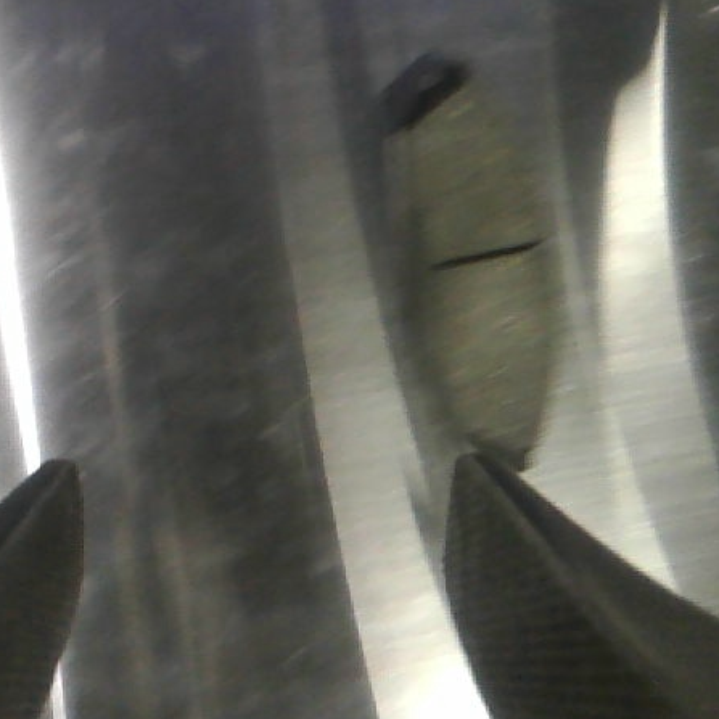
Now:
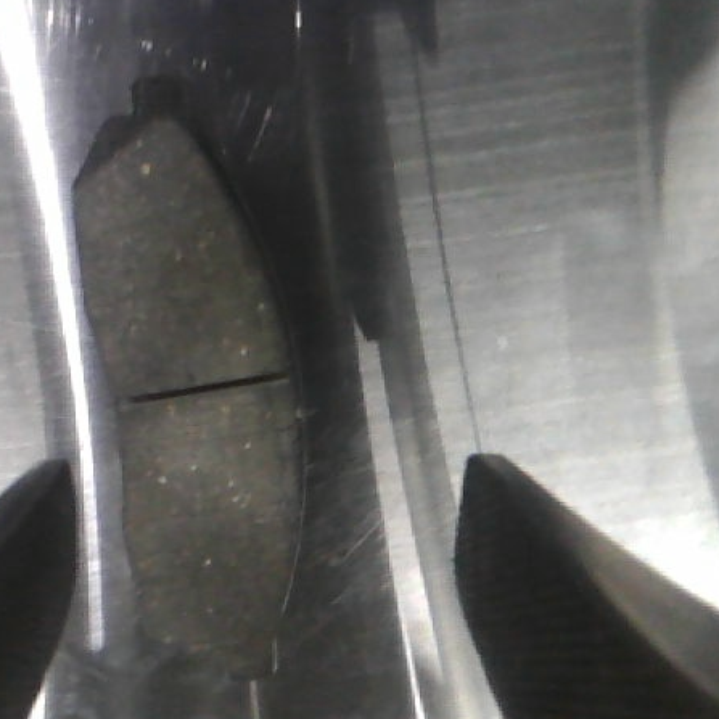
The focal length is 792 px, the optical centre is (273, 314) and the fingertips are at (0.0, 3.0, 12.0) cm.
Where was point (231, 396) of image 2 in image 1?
[508, 260]
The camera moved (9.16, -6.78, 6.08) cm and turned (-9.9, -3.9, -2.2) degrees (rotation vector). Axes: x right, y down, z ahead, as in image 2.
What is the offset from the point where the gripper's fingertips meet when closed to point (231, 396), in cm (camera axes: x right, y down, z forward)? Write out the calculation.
Same point in image 1: (508, 260)
Lens distortion: small
Corrected for the turn = (508, 260) rotated by (9.9, 3.9, 2.2) degrees = (580, 127)
Parallax in x = 580 - 231 = 349 px
Pixels from centre = 580 - 273 = 307 px
Depth = (focal length · move right - pixels from centre · move ahead) / parallax = (792 · 9.16 - 307 · 6.08) / 349 = (7254.72 - 1866.56) / 349 = 5388.16 / 349 = 15.4 cm
Right of the camera = (x - centre x) · depth / focal length = (231 - 273) · 15.4 / 792 = -0.8 cm
Down from the camera = (y - centre y) · depth / focal length = (396 - 314) · 15.4 / 792 = 1.6 cm
From the fingertips = (right, down, depth) - fingertips = (-0.8, 1.6, 15.4) - (0.0, 3.0, 12.0) = (-0.8, -1.4, 3.4) cm
If I closed now, would that point be between the fingertips? no
